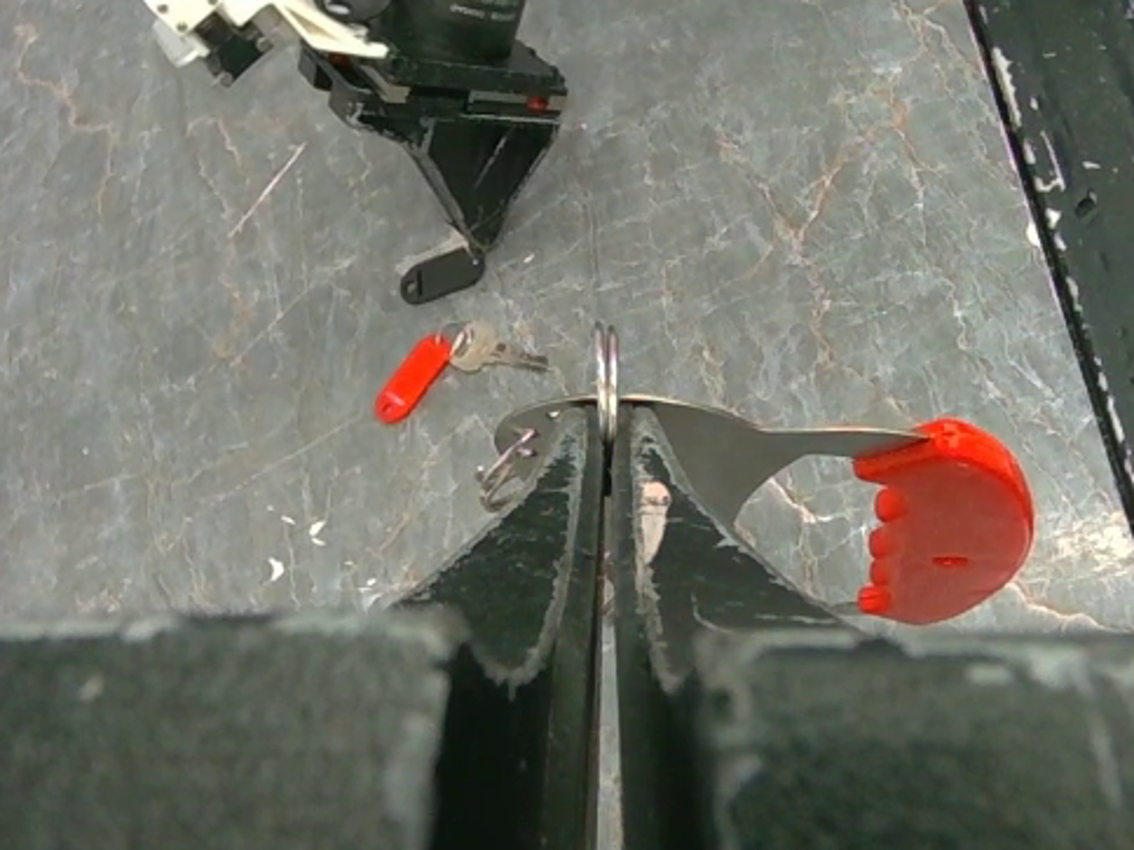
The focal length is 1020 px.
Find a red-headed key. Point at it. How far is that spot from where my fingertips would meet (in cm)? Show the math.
Where the fingertips would meet: at (609, 432), depth ~ 14.9 cm
Red-headed key: at (954, 506), depth ~ 16.4 cm
Ahead = object depth - fingertip depth = 16.4 - 14.9 = 1.5 cm
Right of the fingertips ~ 5.6 cm
Down from the fingertips ~ 1.4 cm
Straight-line distance = sqrt(ahead**2 + right**2 + down**2) = sqrt(1.5**2 + 5.6**2 + 1.4**2) = 6.0 cm
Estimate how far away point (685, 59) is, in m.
0.519
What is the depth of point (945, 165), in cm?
43.8
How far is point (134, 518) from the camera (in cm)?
49.7
